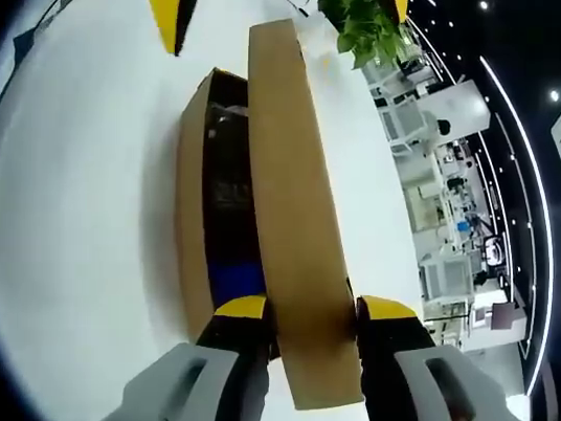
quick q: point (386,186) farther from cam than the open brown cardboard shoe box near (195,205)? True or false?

True

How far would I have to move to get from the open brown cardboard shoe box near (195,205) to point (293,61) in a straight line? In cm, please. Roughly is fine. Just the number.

14

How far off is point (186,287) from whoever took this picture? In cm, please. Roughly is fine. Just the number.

20

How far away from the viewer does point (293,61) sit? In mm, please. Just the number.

131

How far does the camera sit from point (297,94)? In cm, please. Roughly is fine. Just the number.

12

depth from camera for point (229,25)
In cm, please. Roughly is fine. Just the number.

35

